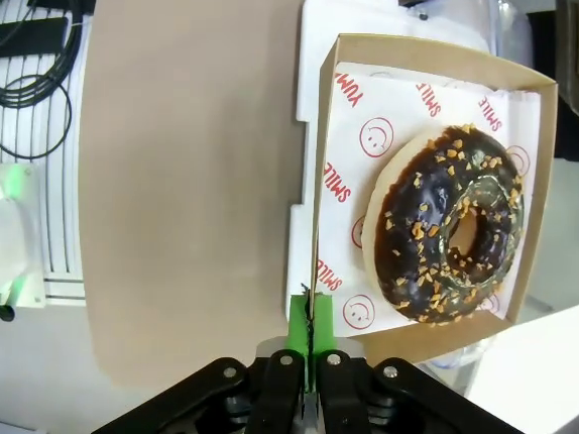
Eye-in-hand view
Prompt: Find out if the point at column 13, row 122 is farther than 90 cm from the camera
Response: no

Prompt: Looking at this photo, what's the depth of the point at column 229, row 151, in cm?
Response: 42.3 cm

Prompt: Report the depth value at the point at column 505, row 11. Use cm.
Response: 27.9 cm

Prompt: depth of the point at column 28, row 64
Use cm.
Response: 43.3 cm

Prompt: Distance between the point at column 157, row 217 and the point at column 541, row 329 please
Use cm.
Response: 87.6 cm

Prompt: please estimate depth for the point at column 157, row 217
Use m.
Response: 0.415 m

